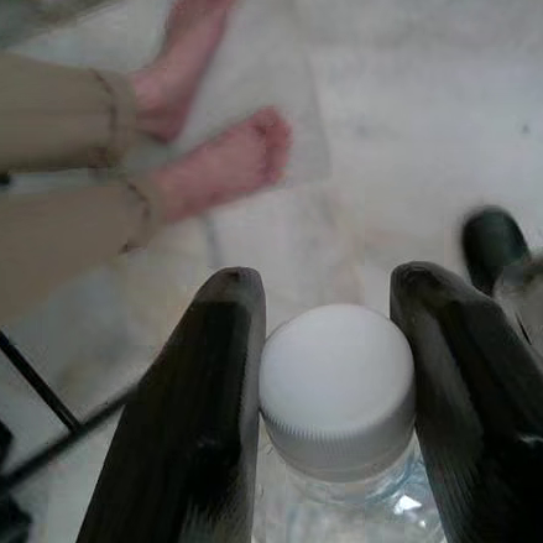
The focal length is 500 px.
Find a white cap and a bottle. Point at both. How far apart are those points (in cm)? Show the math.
White cap: at (337, 381), depth ≈ 7.9 cm
Bottle: at (342, 471), depth ≈ 7.9 cm
Offset in the image plane ≈ 1.4 cm
Depth offset = 7.9 - 7.9 = 0.0 cm
Straight-line distance = √(offset in the image plane² + depth offset²) = √(1.4² + 0.0²) = 1.4 cm
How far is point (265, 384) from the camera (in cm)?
8.2
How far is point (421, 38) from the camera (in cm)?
59.8
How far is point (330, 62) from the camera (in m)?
0.629
